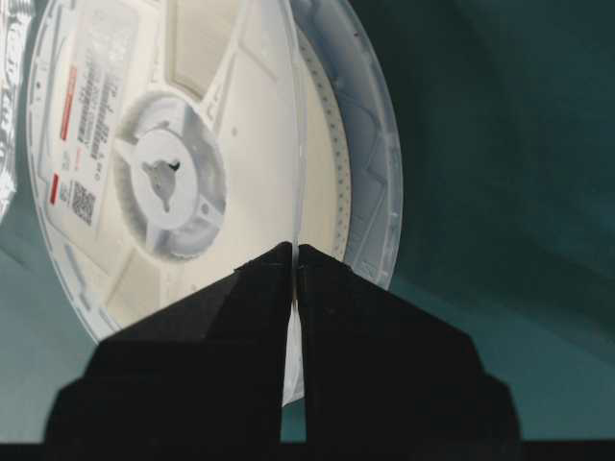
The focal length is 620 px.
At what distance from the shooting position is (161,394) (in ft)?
0.258

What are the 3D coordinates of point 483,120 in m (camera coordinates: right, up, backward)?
(0.046, 0.030, -0.158)

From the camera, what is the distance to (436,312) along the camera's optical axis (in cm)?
17.8

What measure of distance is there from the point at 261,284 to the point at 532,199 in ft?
0.252

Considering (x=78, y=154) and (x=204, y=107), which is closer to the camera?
(x=204, y=107)

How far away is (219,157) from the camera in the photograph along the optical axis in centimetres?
19.7

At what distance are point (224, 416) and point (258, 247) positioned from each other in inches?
4.40

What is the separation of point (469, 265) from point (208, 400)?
108 mm

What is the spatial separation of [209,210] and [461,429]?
143mm

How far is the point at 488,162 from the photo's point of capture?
0.160m

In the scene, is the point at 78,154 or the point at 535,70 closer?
the point at 535,70

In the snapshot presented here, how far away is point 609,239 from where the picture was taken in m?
0.147

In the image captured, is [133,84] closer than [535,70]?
No

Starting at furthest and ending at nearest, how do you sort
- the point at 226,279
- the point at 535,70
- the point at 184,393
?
the point at 535,70 → the point at 226,279 → the point at 184,393

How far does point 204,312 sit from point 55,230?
0.187 meters

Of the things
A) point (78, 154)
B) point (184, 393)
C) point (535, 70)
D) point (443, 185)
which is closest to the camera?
point (184, 393)

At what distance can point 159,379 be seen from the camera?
0.079 m

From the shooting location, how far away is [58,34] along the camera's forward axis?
237mm

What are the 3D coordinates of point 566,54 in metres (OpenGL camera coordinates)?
(0.060, 0.043, -0.143)

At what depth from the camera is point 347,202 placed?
169 mm

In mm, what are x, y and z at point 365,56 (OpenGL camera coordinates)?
(16, 46, -158)

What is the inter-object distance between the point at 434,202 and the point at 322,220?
0.031 m

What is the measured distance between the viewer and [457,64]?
0.159 meters
